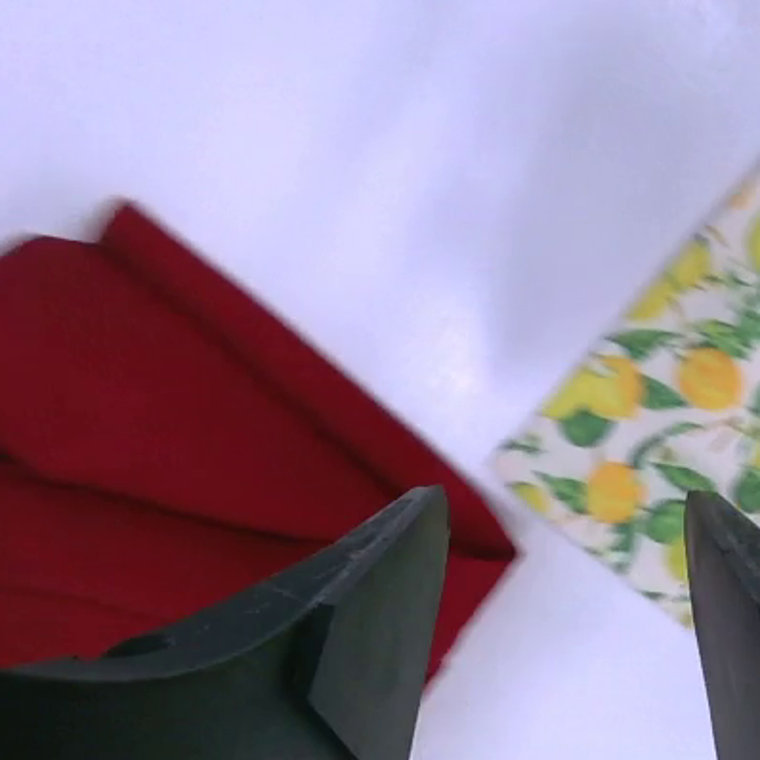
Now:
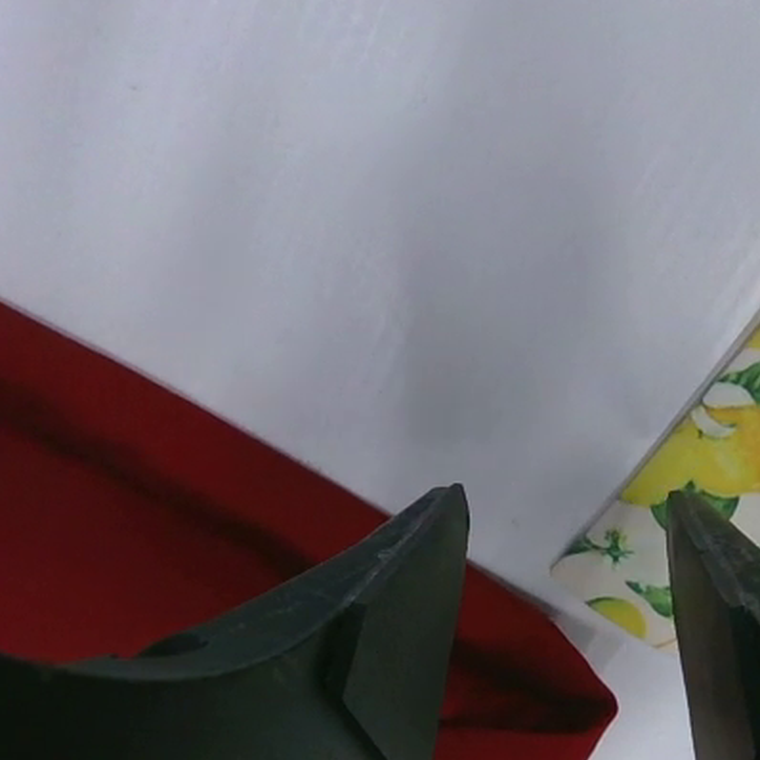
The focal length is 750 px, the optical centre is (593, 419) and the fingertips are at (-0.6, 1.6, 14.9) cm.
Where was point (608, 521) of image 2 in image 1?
[527, 428]
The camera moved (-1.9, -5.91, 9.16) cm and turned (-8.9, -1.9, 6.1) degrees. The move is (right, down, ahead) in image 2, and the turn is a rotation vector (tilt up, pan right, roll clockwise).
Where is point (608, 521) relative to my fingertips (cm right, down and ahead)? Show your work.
Match in image 1: (527, 428)
Lens distortion: small
With the camera's turn undone = (527, 428) rotated by (8.9, 1.9, -6.1) degrees = (547, 317)
Shift in y = 317 - 521 = -204 px
Pixels from centre = 317 - 419 = -102 px
Depth = (focal length * move down - pixels from centre * move ahead) / shift = (750 * (-5.91) - (-102) * 9.16) / (-204) = (-4432.5 - (-934.32)) / (-204) = -3498.18 / (-204) = 17.1 cm
Right of the camera = (x - centre x) * depth / focal length = (608 - 593) * 17.1 / 750 = 0.3 cm
Down from the camera = (y - centre y) * depth / focal length = (521 - 419) * 17.1 / 750 = 2.3 cm
From the fingertips = (right, down, depth) - fingertips = (0.3, 2.3, 17.1) - (-0.6, 1.6, 14.9) = (0.9, 0.7, 2.2) cm
Between the fingers? no
